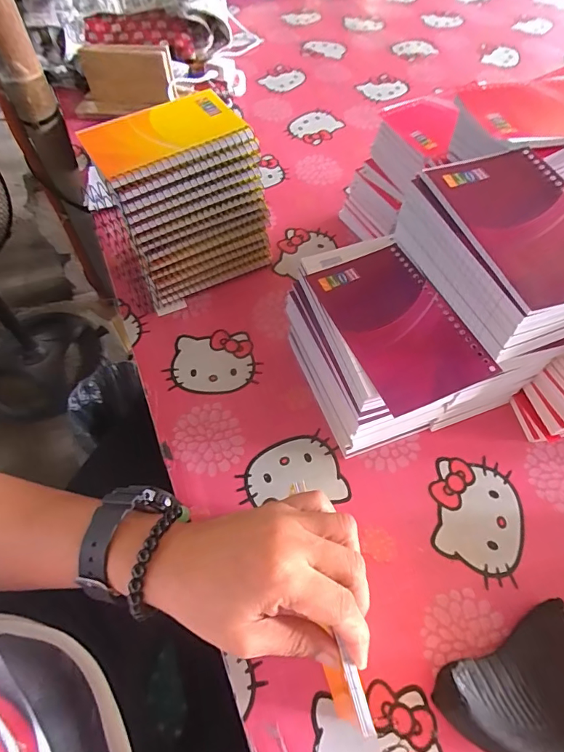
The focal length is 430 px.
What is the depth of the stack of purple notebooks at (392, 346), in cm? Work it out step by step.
Edge pixels: (341, 248), (429, 427)
Actual size ≈ 16.2 cm
Size in pixels = √((429 − 341)² + (427 − 248)²) = 199 px
Distance = focal length × actual size / size in pixels = 430 × 16.2 / 199 = 35.0 cm
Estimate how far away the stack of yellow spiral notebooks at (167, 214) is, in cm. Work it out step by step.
Edge pixels: (151, 108), (230, 280)
Actual size ≈ 18.7 cm
Size in pixels = √((230 − 151)² + (280 − 108)²) = 189 px
Distance = focal length × actual size / size in pixels = 430 × 18.7 / 189 = 42.5 cm
